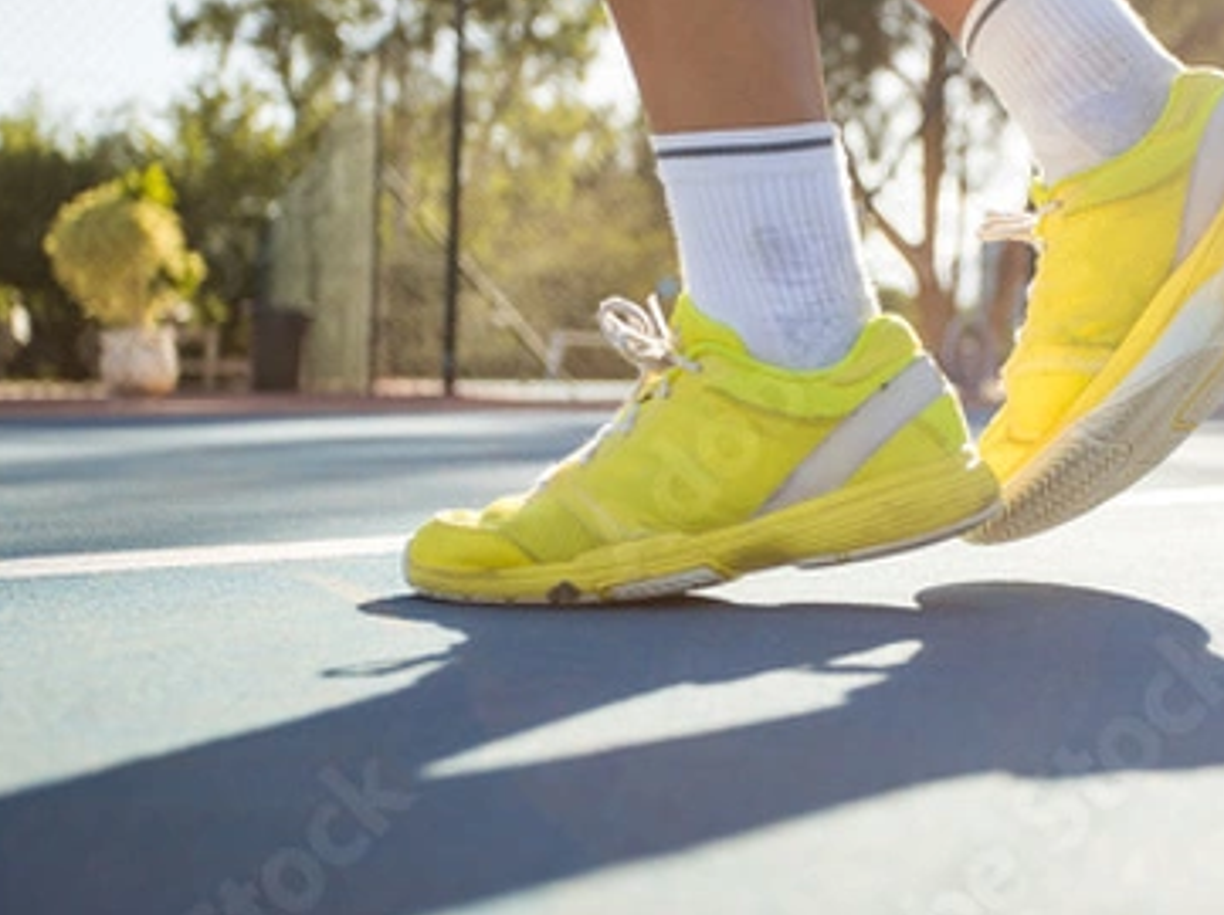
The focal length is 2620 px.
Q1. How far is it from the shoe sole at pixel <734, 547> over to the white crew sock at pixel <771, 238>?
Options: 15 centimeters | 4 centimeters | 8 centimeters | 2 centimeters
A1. 15 centimeters

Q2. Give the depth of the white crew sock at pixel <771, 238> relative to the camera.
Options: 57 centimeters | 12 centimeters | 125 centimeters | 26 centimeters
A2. 125 centimeters

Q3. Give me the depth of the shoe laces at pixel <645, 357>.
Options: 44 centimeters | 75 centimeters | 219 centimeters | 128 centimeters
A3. 128 centimeters

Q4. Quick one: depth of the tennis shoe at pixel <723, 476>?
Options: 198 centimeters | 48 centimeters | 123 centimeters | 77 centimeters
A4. 123 centimeters

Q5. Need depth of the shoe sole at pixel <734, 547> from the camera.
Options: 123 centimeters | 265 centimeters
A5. 123 centimeters

